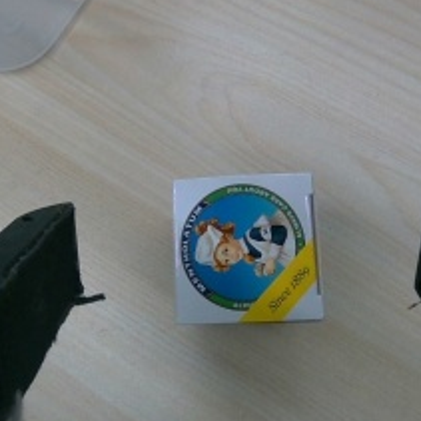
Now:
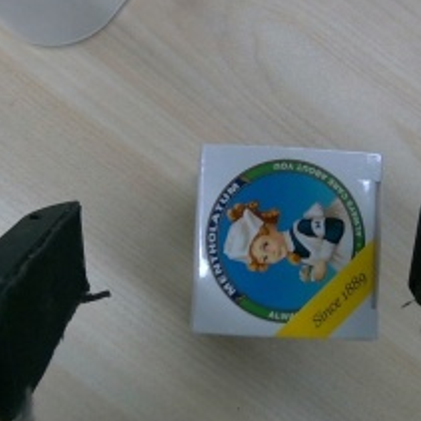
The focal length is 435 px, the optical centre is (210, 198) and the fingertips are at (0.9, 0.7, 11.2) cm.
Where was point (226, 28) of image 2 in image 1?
[204, 95]
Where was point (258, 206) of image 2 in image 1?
[218, 221]
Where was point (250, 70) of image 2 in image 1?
[227, 125]
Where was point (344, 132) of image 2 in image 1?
[309, 165]
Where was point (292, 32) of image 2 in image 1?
[258, 92]
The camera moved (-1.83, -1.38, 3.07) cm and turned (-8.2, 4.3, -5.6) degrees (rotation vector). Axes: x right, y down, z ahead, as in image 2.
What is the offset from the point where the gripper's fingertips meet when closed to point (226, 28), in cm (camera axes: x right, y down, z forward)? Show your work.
Match in image 1: (204, 95)
Lens distortion: small
Without the rotation = (204, 95) rotated by (8.2, -4.3, 5.6) degrees = (184, 24)
Disparity in x = 184 - 226 = -42 px
Pixels from centre = 184 - 210 = -26 px
Depth = (focal length × move right - pixels from centre × move ahead) / disparity = (435 × (-1.83) - (-26) × 3.07) / (-42) = (-796.05 - (-79.82)) / (-42) = -716.23 / (-42) = 17.1 cm
Right of the camera = (x - centre x) × depth / focal length = (226 - 210) × 17.1 / 435 = 0.6 cm
Down from the camera = (y - centre y) × depth / focal length = (28 - 198) × 17.1 / 435 = -6.7 cm
Offset = (right, down, depth) - fingertips = (0.6, -6.7, 17.1) - (0.9, 0.7, 11.2) = (-0.3, -7.4, 5.9) cm
Between the fingers? no
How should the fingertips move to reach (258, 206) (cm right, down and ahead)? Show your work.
Match in image 1: (218, 221)
Lens distortion: small
Without the rotation = (218, 221) rotated by (8.2, -4.3, 5.6) degrees = (186, 158)
Disparity in x = 186 - 258 = -72 px
Pixels from centre = 186 - 210 = -24 px
Depth = (focal length × move right - pixels from centre × move ahead) / disparity = (435 × (-1.83) - (-24) × 3.07) / (-72) = (-796.05 - (-73.68)) / (-72) = -722.37 / (-72) = 10.0 cm
Right of the camera = (x - centre x) × depth / focal length = (258 - 210) × 10.0 / 435 = 1.1 cm
Down from the camera = (y - centre y) × depth / focal length = (206 - 198) × 10.0 / 435 = 0.2 cm
Offset = (right, down, depth) - fingertips = (1.1, 0.2, 10.0) - (0.9, 0.7, 11.2) = (0.2, -0.5, -1.2) cm
Between the fingers? yes
